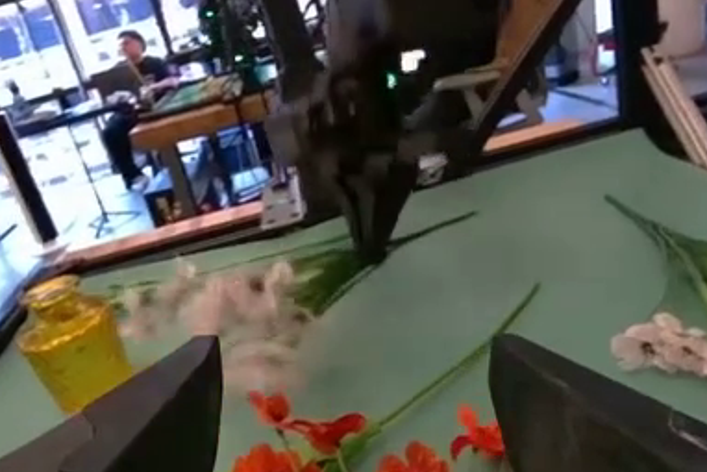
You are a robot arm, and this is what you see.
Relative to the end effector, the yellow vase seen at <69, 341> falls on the left.
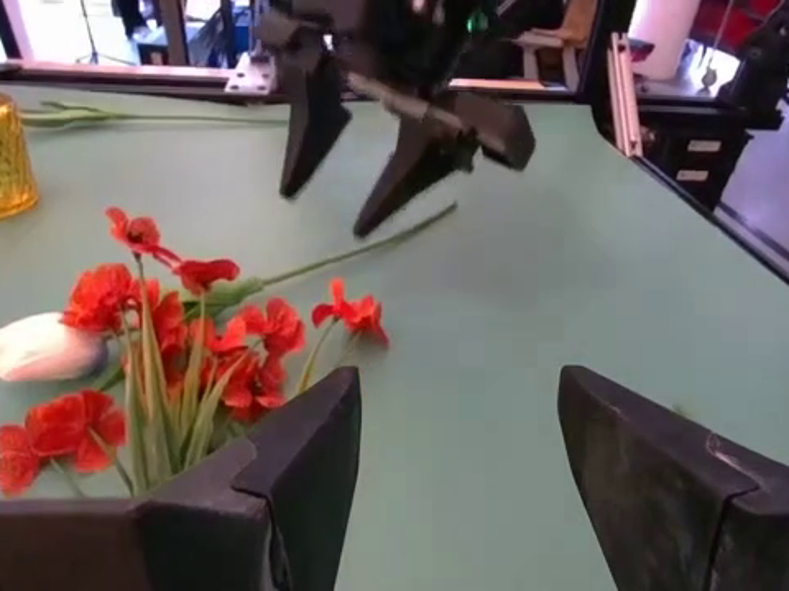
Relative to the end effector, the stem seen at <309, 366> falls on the left.
